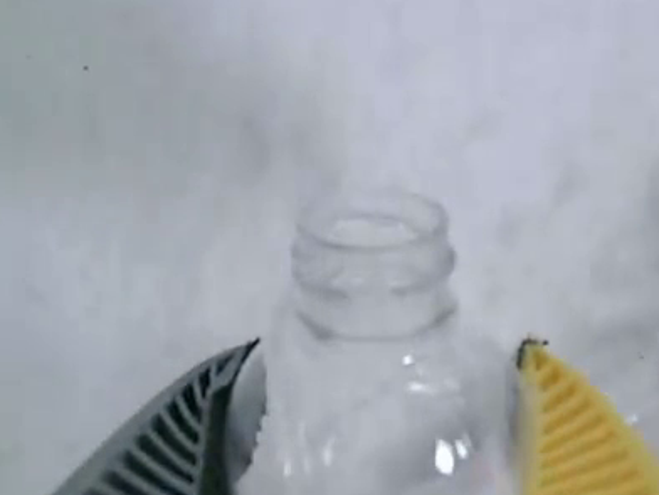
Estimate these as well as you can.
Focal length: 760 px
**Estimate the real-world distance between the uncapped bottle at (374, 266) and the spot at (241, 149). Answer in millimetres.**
about 39 millimeters

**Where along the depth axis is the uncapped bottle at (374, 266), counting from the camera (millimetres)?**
about 161 millimeters

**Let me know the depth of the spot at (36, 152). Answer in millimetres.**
about 166 millimeters

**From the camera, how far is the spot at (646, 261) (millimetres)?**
about 175 millimeters

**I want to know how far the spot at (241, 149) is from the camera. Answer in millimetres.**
about 167 millimeters

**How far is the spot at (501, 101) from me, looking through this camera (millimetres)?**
about 167 millimeters

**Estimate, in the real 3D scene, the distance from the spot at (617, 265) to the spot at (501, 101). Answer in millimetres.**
about 46 millimeters

